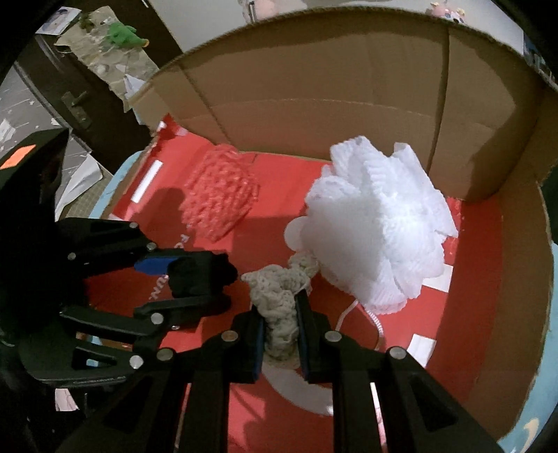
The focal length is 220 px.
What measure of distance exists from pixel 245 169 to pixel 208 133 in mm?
106

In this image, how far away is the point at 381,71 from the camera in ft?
0.280

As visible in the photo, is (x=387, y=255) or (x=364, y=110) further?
(x=364, y=110)

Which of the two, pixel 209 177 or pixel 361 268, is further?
pixel 209 177

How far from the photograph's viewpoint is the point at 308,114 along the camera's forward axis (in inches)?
5.80

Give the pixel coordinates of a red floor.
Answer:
(488, 265)

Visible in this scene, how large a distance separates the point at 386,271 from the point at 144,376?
0.375 ft

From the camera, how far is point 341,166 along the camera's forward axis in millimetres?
103

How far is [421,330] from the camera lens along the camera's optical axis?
0.111 m

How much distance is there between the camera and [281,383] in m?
0.124

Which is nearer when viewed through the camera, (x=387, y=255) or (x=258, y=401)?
(x=387, y=255)

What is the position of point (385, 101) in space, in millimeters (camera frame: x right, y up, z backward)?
(68, 91, -104)

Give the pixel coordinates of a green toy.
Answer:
(124, 35)

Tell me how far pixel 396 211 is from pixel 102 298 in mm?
294

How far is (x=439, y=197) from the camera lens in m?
0.093

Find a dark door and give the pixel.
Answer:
[77,101]

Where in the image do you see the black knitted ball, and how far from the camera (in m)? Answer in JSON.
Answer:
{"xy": [199, 274], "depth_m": 0.122}

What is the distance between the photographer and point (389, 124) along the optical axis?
4.65 inches

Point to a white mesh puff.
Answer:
(380,230)

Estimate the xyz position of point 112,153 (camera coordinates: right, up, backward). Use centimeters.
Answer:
(-88.0, 46.7, -80.3)

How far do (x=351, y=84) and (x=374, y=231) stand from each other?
3.84 inches

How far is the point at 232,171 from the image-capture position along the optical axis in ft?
0.529
